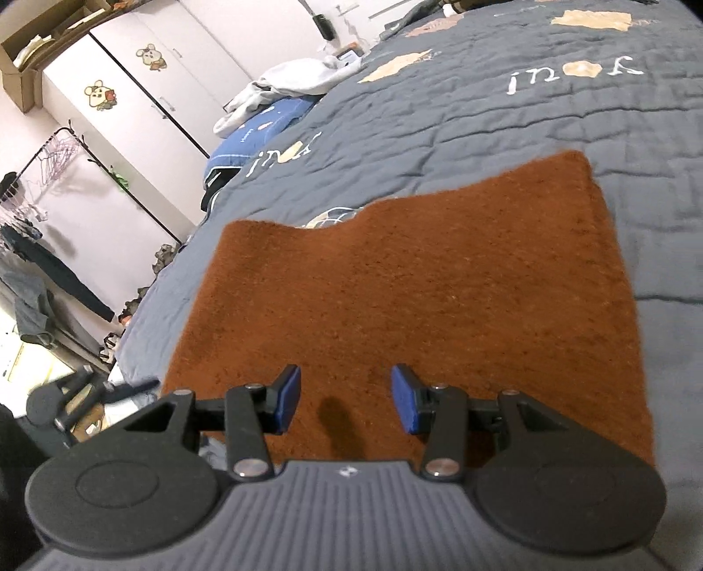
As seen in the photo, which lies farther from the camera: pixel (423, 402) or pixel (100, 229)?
Pixel (100, 229) lies farther out.
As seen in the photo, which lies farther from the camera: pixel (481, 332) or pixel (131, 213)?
Pixel (131, 213) lies farther out.
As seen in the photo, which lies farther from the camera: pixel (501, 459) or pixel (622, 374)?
Pixel (622, 374) lies farther out.
